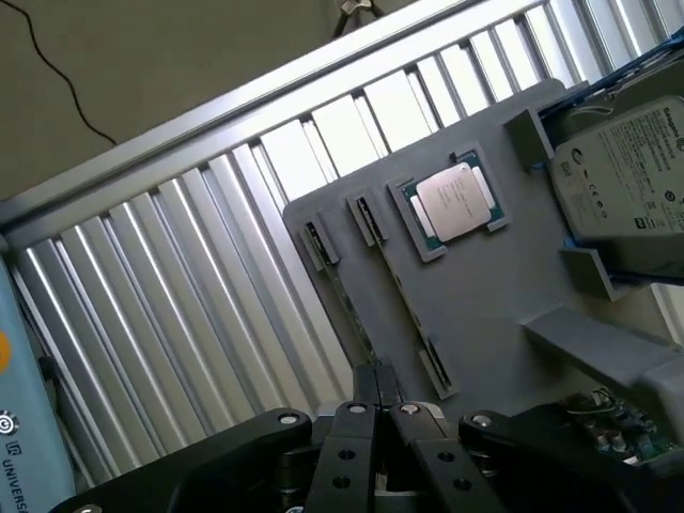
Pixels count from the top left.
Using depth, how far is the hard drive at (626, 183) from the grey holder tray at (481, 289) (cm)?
11.0 cm
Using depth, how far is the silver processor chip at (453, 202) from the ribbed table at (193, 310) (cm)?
19.6 cm
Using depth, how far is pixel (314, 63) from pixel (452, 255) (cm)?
16.3 cm
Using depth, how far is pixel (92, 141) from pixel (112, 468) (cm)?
109.6 cm
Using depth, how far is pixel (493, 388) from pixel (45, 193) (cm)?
34.8 cm
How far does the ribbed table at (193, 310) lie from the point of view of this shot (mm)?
304 mm
